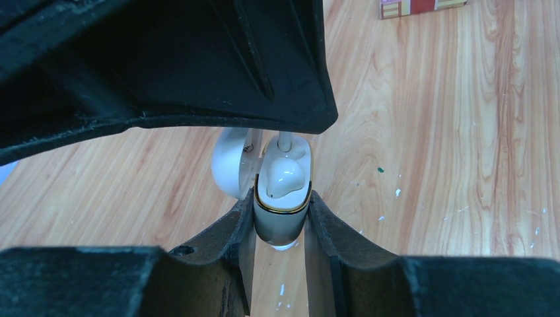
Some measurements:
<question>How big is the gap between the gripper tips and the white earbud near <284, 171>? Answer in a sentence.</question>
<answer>The straight-line distance between the gripper tips and the white earbud near <284, 171> is 4.6 centimetres.</answer>
